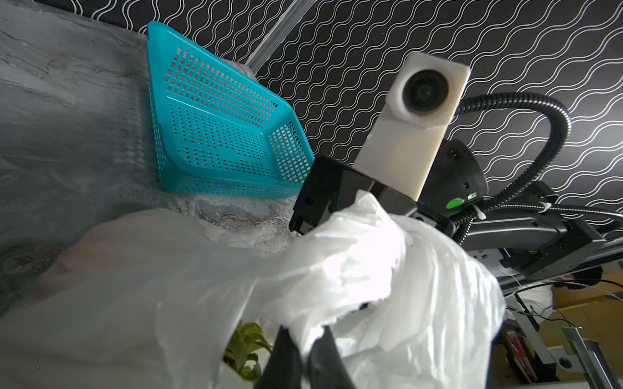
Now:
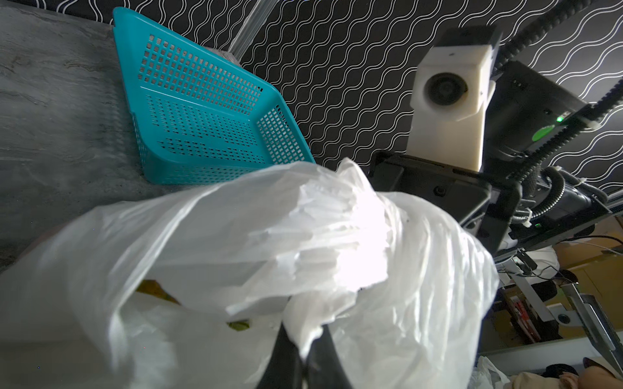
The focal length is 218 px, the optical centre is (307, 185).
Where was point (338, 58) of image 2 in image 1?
[352, 81]
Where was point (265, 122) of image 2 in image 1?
[277, 136]
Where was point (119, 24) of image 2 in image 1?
[152, 36]
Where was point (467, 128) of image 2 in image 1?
moved
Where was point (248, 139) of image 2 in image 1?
[259, 152]
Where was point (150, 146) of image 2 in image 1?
[173, 157]
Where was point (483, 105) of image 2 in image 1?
moved
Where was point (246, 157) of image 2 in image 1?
[256, 169]
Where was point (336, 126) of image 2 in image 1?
[345, 145]
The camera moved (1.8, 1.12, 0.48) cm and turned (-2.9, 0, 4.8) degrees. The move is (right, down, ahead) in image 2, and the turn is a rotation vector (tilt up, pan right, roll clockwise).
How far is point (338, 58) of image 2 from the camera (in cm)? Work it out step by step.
Match in image 1: (352, 81)
Lens distortion: small, but non-square pixels can throw off triangulation
Depth ~ 68.2 cm
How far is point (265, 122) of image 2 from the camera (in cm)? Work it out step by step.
Match in image 1: (277, 136)
Lens distortion: small
Without the rotation = (277, 136) rotated by (2.9, 0, -4.8) degrees = (272, 127)
Parallax in x = 272 - 265 = 7 px, too small to triangulate
Depth ~ 58.3 cm
